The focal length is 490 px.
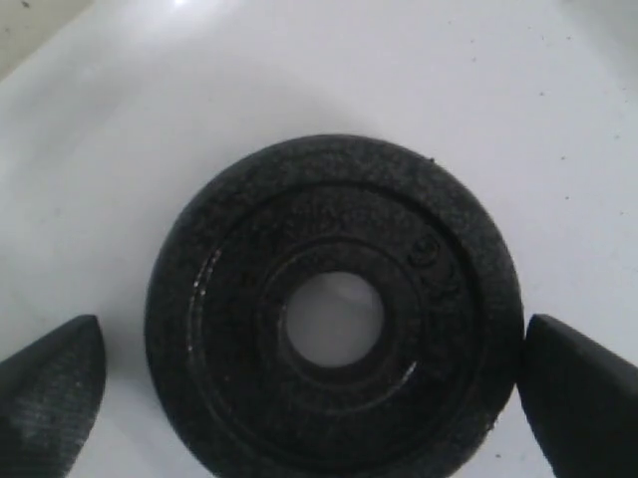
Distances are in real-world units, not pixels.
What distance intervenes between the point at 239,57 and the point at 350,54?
0.03 meters

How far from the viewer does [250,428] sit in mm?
111

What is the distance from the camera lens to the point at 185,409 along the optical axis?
0.11m

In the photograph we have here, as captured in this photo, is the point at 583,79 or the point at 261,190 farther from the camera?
the point at 583,79

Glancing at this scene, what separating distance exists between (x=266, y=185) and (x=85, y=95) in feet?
0.19

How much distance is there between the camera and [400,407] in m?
0.11

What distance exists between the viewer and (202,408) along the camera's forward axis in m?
0.11

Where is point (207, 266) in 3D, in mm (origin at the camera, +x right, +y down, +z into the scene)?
(-25, 11, 112)

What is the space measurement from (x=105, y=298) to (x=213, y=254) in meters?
0.04

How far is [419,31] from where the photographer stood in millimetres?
140

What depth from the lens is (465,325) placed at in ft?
0.38

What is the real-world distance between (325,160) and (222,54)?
0.05 metres

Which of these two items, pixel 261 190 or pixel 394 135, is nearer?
pixel 261 190

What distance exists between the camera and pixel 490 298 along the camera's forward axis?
114mm

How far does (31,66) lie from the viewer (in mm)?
126

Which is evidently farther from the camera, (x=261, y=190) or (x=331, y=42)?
(x=331, y=42)

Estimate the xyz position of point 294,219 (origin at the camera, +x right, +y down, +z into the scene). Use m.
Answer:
(-0.005, 0.000, 0.114)

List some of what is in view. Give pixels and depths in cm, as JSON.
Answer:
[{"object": "black plate", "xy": [228, 299], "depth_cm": 11.3}, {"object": "white tray", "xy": [150, 119], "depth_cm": 13.2}]
